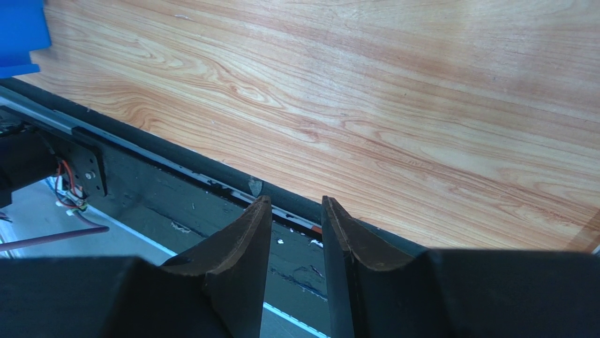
How far the fingers are from the blue bin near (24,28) (centimeters)? Roughly is fine. Don't use digits.

Thirty-three centimetres.

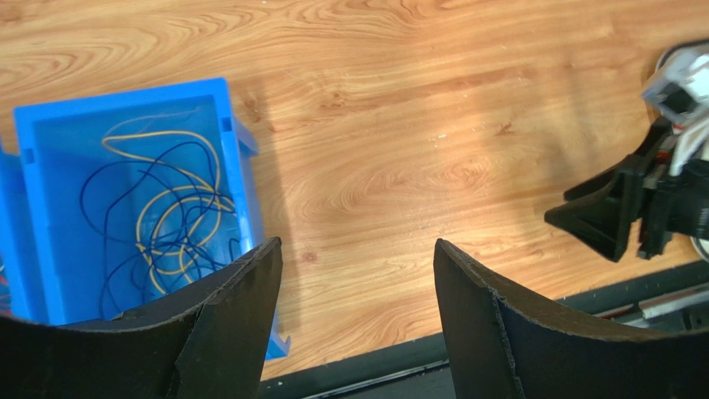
How far the fingers are from the blue bin near (104,190) (centimeters)? Roughly is fine. Don't use digits.

Twenty-nine centimetres.

